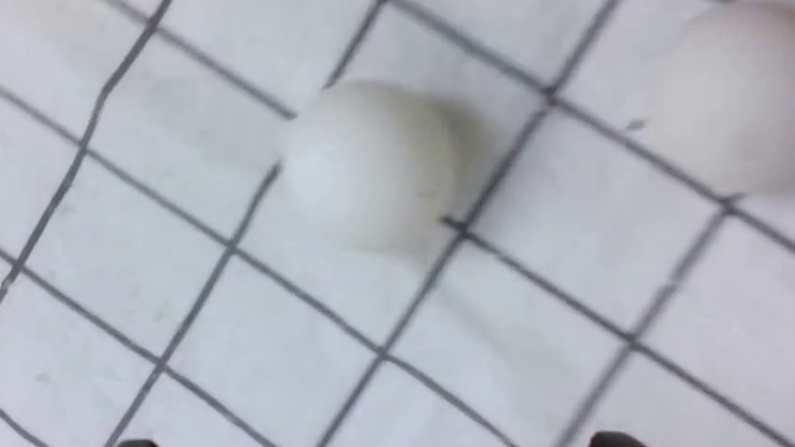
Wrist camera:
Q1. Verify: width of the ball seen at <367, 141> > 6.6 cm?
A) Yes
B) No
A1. B) No

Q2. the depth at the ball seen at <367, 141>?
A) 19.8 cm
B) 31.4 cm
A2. A) 19.8 cm

